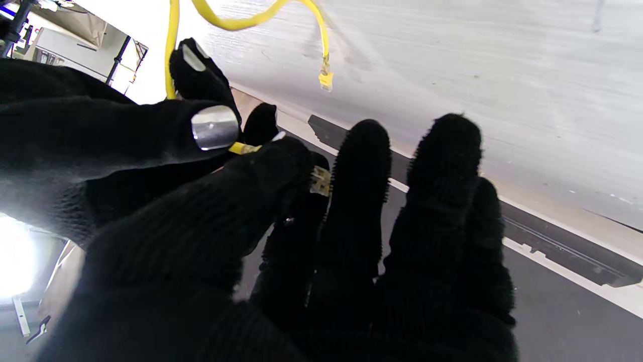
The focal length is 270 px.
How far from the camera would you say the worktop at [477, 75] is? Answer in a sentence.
Measured from the camera, the worktop at [477, 75] is 19.1 centimeters away.
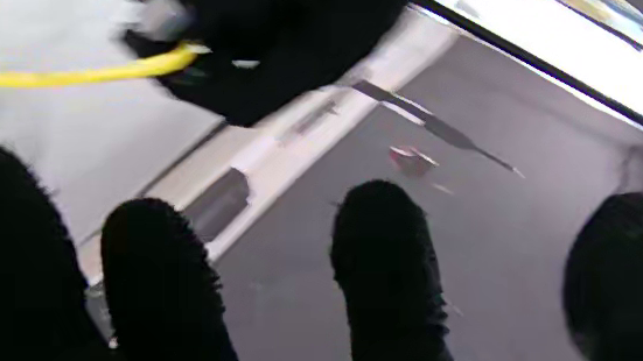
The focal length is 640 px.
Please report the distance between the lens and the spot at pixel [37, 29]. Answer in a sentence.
Measured from the camera, the spot at pixel [37, 29] is 33.3 centimeters away.
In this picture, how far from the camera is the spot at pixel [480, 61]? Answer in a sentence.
The depth at the spot at pixel [480, 61] is 108.5 centimeters.
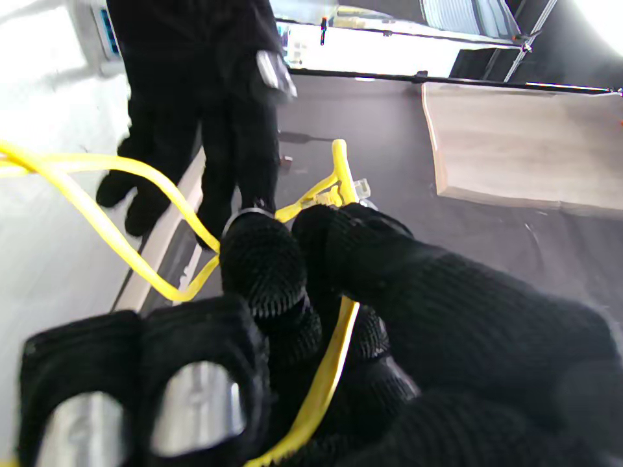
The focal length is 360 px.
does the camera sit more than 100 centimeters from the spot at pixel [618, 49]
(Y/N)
Y
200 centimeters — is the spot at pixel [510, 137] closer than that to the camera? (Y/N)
Y
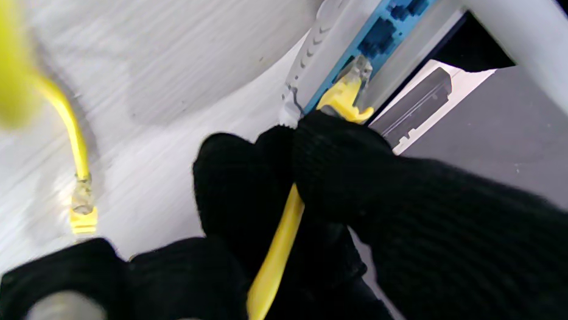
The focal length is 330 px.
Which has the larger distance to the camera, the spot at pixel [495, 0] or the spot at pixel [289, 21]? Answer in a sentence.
Depth comparison of the spot at pixel [495, 0] and the spot at pixel [289, 21]: the farther is the spot at pixel [289, 21].
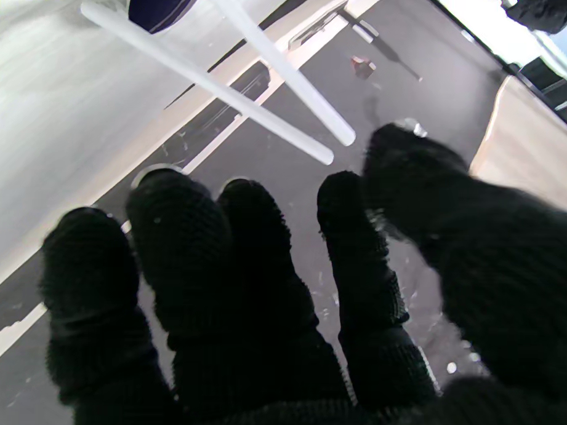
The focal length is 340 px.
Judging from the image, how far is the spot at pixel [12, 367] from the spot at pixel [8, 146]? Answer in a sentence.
A straight line from the spot at pixel [12, 367] to the spot at pixel [8, 146] would be 28.9 centimeters long.
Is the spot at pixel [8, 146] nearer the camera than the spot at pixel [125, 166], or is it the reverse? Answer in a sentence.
Depth-wise, of the spot at pixel [8, 146] and the spot at pixel [125, 166], the nearer is the spot at pixel [8, 146].
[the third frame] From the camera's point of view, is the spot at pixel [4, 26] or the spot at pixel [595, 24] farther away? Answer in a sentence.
Of the two, the spot at pixel [595, 24] and the spot at pixel [4, 26], the farther is the spot at pixel [595, 24].
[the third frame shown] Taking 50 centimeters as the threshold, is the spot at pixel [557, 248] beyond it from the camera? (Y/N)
Y
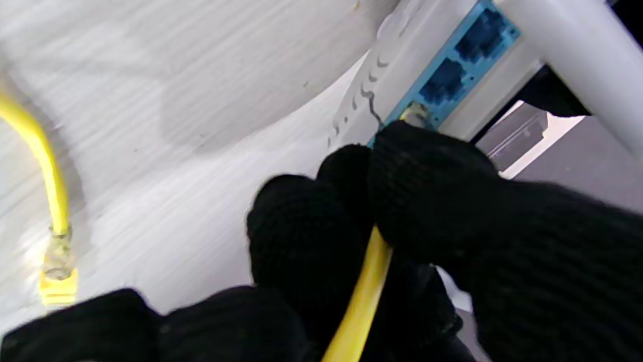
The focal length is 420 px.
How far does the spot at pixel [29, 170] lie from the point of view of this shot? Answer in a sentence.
From the viewpoint of this photo, the spot at pixel [29, 170] is 14.1 centimeters away.
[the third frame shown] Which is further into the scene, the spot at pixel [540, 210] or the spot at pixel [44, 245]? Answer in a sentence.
Of the spot at pixel [540, 210] and the spot at pixel [44, 245], the more remote from the camera is the spot at pixel [540, 210].
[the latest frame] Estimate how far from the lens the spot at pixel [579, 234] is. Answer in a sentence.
By my estimate, the spot at pixel [579, 234] is 5.1 centimeters from the camera.
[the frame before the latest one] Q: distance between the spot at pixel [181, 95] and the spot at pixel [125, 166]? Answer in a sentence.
Between the spot at pixel [181, 95] and the spot at pixel [125, 166], the distance is 14.6 centimeters.
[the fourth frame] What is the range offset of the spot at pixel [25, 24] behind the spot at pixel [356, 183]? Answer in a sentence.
Seen from the camera, the spot at pixel [25, 24] lies further off than the spot at pixel [356, 183] by about 3.3 centimeters.
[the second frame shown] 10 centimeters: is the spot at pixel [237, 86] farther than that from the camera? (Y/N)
Y
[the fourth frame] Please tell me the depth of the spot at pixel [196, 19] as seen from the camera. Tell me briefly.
The spot at pixel [196, 19] sits 14.7 centimeters from the camera.
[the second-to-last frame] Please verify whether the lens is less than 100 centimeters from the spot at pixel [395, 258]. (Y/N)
Y
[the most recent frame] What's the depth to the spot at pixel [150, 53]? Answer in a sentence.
The spot at pixel [150, 53] lies at roughly 13.9 centimeters from the camera.
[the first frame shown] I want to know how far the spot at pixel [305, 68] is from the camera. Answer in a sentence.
The z-distance from the camera to the spot at pixel [305, 68] is 34.2 centimeters.
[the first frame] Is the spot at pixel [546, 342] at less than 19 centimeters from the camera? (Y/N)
N
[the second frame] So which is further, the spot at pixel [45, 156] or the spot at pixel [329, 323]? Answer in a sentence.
For the spot at pixel [45, 156] versus the spot at pixel [329, 323], the deeper object is the spot at pixel [329, 323].
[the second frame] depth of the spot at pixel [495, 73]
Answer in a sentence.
The z-distance from the camera to the spot at pixel [495, 73] is 106.7 centimeters.
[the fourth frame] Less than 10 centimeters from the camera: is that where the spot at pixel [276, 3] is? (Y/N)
N
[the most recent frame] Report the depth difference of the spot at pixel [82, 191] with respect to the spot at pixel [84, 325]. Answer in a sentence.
Along the viewing axis, the spot at pixel [82, 191] lies beyond the spot at pixel [84, 325] by 10.0 centimeters.
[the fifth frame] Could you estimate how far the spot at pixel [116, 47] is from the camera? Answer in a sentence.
The depth at the spot at pixel [116, 47] is 32.1 centimeters.
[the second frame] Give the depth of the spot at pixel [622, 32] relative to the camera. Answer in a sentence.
Looking through the camera, the spot at pixel [622, 32] is about 161.5 centimeters away.
